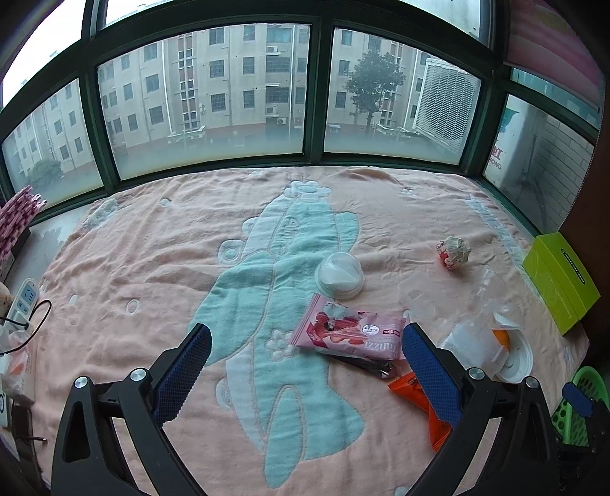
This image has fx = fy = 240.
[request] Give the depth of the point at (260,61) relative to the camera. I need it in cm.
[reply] 41.1 centimetres
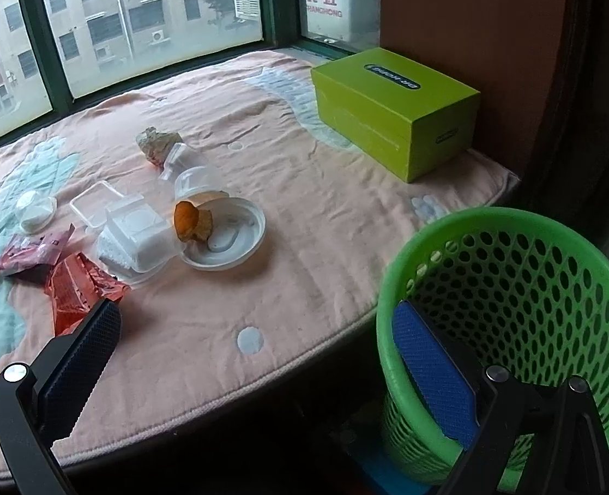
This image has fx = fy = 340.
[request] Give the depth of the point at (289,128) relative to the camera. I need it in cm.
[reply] 49.4 centimetres
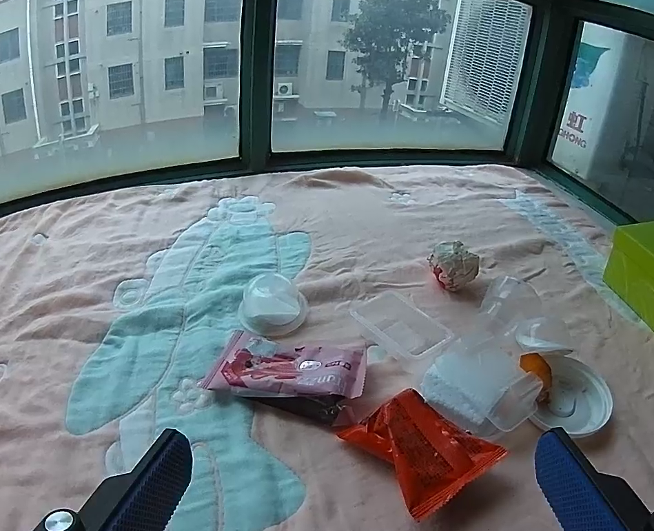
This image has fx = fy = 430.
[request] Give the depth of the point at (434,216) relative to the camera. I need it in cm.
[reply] 64.1 centimetres
